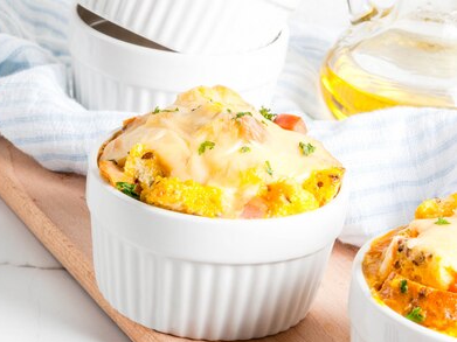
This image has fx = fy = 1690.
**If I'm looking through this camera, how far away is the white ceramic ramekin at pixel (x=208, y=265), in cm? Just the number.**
60.6

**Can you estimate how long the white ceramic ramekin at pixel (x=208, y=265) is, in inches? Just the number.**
3.3

